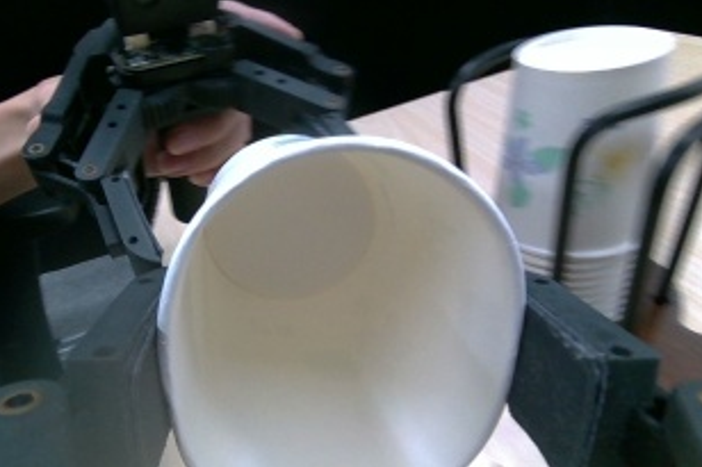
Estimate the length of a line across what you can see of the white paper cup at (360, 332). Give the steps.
Actual span ≈ 6.0 cm
Edges: (160, 332), (518, 332)
Span in the image = 518 − 160 = 358 px
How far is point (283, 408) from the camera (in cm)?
10.4
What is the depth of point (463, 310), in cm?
9.5
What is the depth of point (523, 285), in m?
0.08
